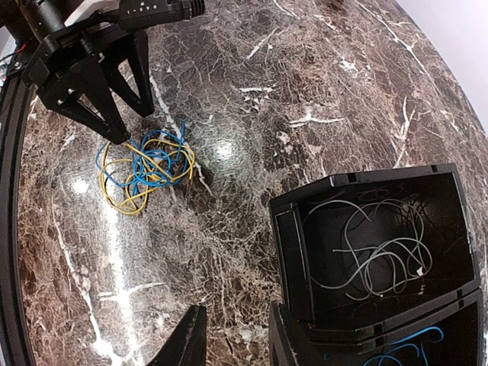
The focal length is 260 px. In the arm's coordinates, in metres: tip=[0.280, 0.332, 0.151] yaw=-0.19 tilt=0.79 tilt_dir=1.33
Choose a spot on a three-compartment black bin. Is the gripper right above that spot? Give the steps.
Three-compartment black bin: pixel (313, 216)
Spot straight below the gripper: (229, 291)
Offset right in the picture ≈ 0.080 m
Offset up in the picture ≈ 0.068 m
Picture right, in the arm's axes = (cos(yaw), sin(yaw)) = (cos(-0.19), sin(-0.19)) = (0.982, -0.189)
Picture up, in the arm's axes = (-sin(yaw), cos(yaw)) = (0.189, 0.982)
Move = offset right * picture right + offset up * picture up = 0.080 * (0.982, -0.189) + 0.068 * (0.189, 0.982) = (0.091, 0.052) m
New position = tip + move = (0.280, 0.332) + (0.091, 0.052) = (0.371, 0.384) m
Distance to move = sqrt(0.091^2 + 0.052^2) = 0.105 m
Lined up (within 0.02 m)? 0.105 >= 0.02, so no
